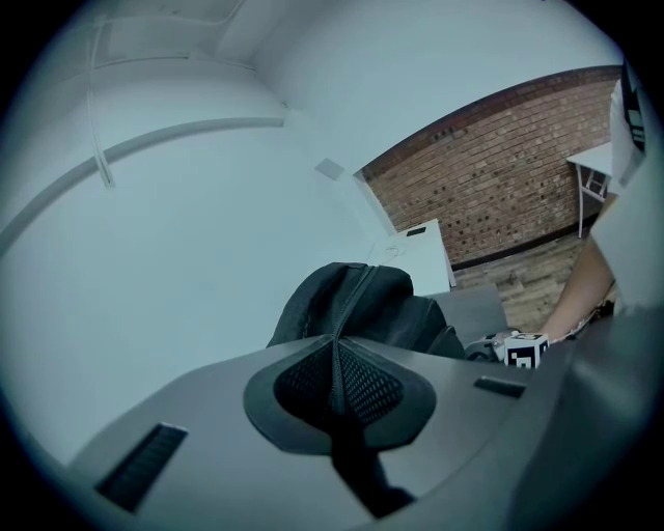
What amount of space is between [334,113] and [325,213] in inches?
34.61

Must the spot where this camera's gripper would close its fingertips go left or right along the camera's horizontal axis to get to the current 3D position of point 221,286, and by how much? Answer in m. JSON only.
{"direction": "left", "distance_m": 0.430}

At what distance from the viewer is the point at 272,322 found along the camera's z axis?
628 millimetres

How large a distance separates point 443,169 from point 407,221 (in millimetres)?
588

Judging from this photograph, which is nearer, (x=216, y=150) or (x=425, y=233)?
(x=216, y=150)

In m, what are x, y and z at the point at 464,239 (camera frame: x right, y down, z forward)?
(1.304, -0.201, 1.263)

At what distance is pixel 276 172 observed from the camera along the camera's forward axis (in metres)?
0.88

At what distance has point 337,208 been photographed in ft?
3.94

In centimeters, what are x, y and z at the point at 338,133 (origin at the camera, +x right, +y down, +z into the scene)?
(6.1, -106.5, 110.9)

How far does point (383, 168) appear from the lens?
1272 millimetres

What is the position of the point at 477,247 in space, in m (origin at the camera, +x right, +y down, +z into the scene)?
(1.462, -0.121, 1.228)

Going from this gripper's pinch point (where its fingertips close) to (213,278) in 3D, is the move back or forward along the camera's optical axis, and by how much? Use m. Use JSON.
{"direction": "forward", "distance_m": 0.401}

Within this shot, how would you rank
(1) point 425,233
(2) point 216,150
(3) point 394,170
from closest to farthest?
(2) point 216,150 < (1) point 425,233 < (3) point 394,170

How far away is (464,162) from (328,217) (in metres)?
1.22

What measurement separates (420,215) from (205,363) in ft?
5.90

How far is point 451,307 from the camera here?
534mm

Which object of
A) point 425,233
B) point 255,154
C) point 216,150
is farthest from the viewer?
point 425,233

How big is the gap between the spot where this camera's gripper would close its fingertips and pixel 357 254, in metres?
1.11

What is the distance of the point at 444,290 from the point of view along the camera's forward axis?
619 millimetres

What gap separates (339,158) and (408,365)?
1517 millimetres

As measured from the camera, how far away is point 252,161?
0.78 meters

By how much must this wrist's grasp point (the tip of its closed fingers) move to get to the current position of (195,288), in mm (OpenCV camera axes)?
(-498, 53, 346)

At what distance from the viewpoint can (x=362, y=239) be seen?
52.04 inches

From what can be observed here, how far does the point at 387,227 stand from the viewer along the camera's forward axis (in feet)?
4.88

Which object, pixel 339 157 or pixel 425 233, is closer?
pixel 425 233

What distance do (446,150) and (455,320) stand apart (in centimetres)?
129.1

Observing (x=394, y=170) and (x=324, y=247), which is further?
(x=394, y=170)
